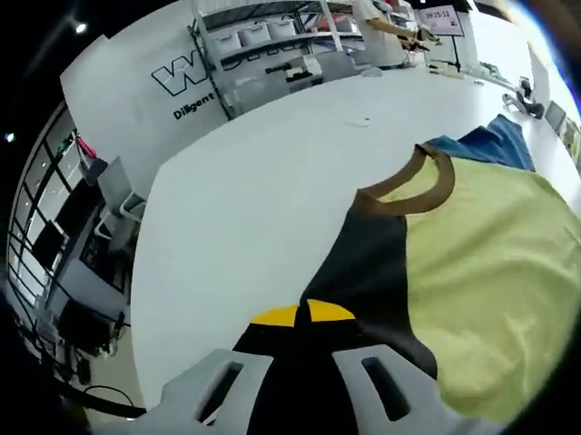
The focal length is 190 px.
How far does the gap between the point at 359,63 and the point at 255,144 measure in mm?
2896

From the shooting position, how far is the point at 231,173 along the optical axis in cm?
31.0

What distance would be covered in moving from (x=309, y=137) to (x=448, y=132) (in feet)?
0.828

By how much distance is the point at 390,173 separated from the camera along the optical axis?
0.636 feet

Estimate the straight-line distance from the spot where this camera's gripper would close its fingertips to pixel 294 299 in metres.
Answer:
0.012

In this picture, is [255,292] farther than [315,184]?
No

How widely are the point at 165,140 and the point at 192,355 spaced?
2406mm

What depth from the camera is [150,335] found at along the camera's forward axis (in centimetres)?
13.1

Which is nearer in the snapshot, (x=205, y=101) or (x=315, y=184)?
(x=315, y=184)

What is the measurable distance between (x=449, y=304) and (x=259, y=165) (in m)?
0.299

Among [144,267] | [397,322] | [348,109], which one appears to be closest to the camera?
[397,322]

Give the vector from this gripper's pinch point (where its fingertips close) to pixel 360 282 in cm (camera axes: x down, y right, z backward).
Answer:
(-0.7, 4.6, 0.8)

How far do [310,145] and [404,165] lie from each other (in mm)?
154

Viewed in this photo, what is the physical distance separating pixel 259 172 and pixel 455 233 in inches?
10.13

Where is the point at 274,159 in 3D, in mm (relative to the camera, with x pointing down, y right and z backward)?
(-93, -33, -297)

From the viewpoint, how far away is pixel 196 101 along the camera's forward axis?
1760 millimetres

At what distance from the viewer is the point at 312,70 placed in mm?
1849

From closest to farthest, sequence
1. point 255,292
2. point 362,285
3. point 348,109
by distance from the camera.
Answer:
point 362,285 < point 255,292 < point 348,109

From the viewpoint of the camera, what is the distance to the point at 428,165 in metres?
0.177

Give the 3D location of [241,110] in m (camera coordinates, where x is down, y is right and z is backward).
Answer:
(-0.996, -0.504, -1.547)

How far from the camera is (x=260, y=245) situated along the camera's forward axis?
179 mm

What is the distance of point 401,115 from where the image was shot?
302mm

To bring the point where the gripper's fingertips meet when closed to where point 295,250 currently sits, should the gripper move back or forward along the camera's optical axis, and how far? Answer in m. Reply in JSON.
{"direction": "forward", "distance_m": 0.038}

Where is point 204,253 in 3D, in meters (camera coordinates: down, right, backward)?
(0.040, -0.100, -0.193)

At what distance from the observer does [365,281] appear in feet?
0.380

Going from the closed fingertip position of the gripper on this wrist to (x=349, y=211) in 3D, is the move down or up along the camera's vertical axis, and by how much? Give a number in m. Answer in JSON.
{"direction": "up", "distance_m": 0.055}

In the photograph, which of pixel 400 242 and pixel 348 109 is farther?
pixel 348 109
